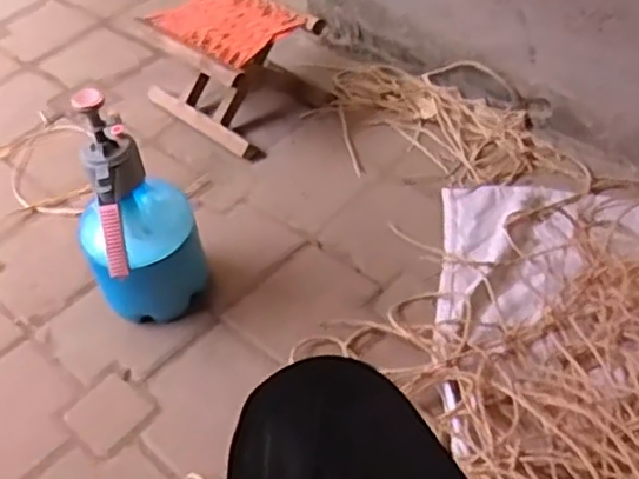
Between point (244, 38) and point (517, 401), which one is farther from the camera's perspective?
point (244, 38)

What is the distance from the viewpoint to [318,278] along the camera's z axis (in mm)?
1201

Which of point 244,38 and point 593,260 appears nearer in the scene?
point 593,260

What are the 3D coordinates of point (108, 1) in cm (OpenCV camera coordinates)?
(-49.8, -56.3, 181.1)

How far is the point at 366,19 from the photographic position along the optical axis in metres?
1.53

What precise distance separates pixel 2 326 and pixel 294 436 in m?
0.79

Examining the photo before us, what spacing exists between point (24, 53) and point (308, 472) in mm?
1472

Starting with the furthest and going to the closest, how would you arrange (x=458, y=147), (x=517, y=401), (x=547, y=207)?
1. (x=458, y=147)
2. (x=547, y=207)
3. (x=517, y=401)

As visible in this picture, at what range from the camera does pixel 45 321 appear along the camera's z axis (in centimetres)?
115.6

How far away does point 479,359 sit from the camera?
101.6 centimetres

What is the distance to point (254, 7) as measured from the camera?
139.5 cm

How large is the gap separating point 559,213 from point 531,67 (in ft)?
0.89

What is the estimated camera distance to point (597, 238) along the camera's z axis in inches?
46.78

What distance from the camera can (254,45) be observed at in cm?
132.0

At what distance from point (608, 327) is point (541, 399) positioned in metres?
0.16

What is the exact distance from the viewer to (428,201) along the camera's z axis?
51.33 inches

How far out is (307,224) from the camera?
4.170ft

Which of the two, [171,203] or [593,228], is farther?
[593,228]

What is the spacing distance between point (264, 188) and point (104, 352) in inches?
15.69

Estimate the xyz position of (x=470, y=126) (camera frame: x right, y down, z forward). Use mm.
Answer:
(268, -202, 1412)

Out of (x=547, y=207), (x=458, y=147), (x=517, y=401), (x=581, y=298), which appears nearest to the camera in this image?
(x=517, y=401)

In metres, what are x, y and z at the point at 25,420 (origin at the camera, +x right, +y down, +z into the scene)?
(-0.398, 0.245, 1.031)

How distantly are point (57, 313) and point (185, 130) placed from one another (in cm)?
47.5
